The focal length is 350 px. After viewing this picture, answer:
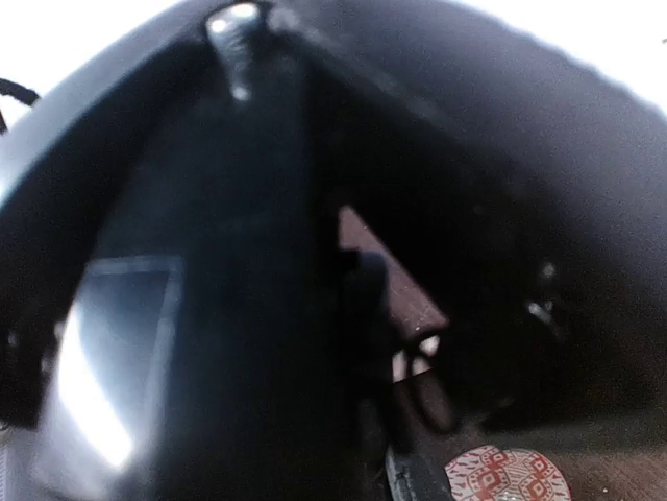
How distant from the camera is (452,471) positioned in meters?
0.236

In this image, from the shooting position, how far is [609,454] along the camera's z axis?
22.2 centimetres
